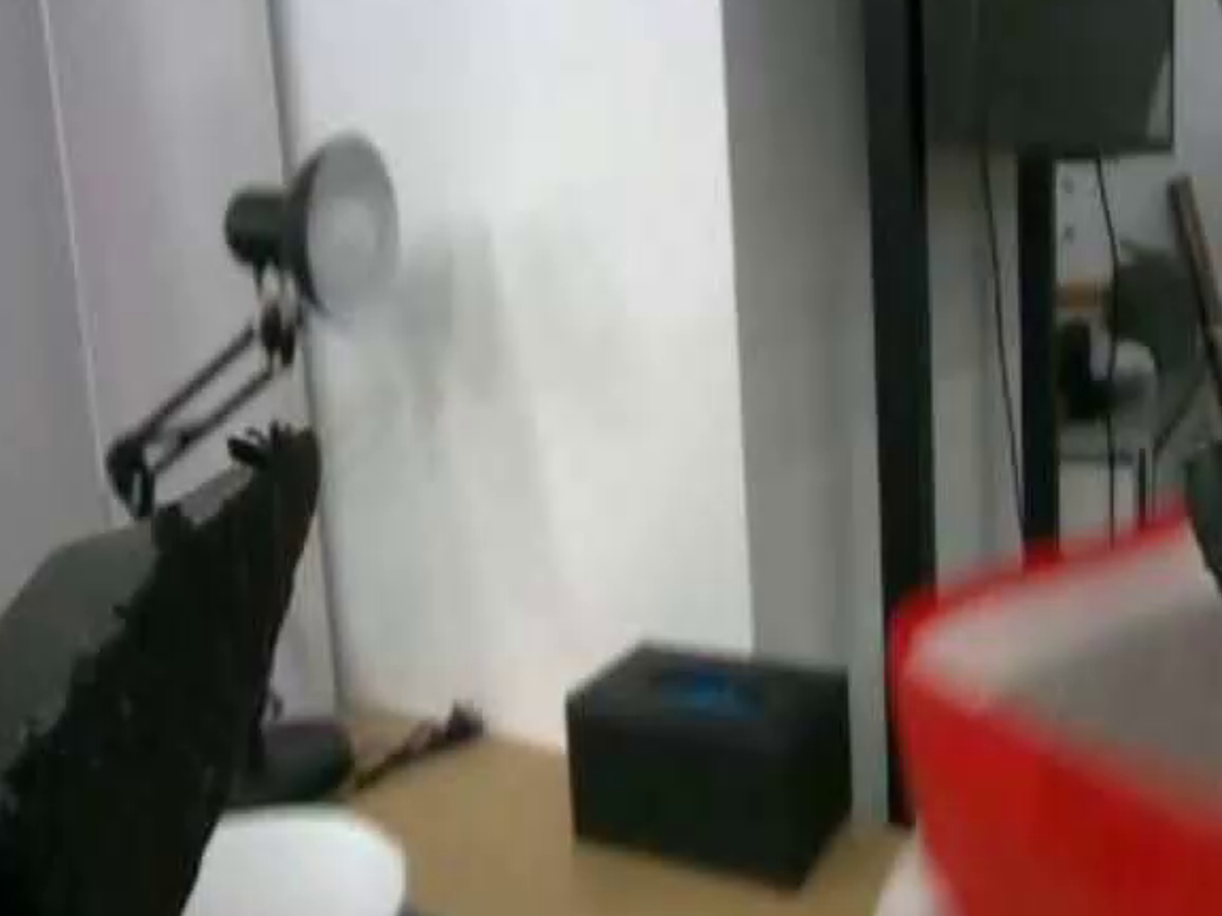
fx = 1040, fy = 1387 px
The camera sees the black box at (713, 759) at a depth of 78.8 cm.
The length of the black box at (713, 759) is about 22.7 cm.
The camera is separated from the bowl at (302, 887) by 70.2 cm.
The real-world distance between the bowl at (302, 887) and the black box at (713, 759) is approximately 29.9 cm.
